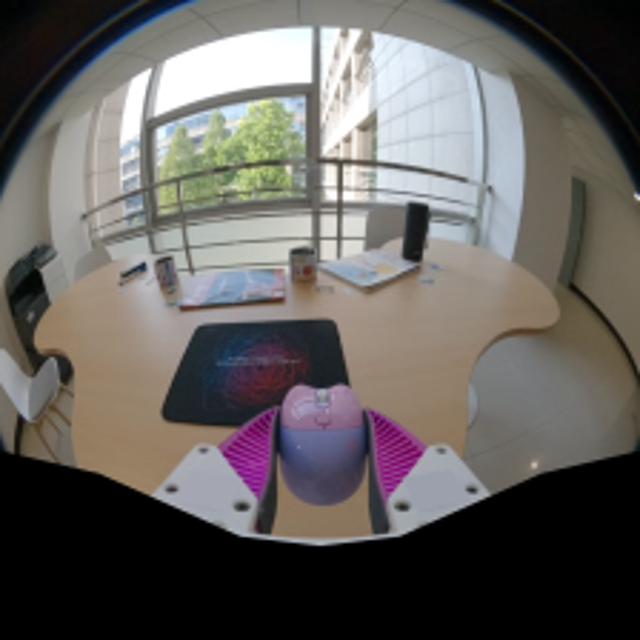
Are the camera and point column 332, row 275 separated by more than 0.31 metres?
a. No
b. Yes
b. Yes

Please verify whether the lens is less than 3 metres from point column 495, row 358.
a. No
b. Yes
b. Yes

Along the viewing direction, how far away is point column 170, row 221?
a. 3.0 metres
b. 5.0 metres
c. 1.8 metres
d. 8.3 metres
c. 1.8 metres

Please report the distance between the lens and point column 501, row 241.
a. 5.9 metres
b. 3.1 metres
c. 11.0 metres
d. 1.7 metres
d. 1.7 metres

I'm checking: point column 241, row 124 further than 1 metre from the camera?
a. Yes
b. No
a. Yes

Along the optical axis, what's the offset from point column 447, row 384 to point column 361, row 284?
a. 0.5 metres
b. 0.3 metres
b. 0.3 metres

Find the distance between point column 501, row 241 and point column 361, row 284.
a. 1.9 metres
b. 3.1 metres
a. 1.9 metres

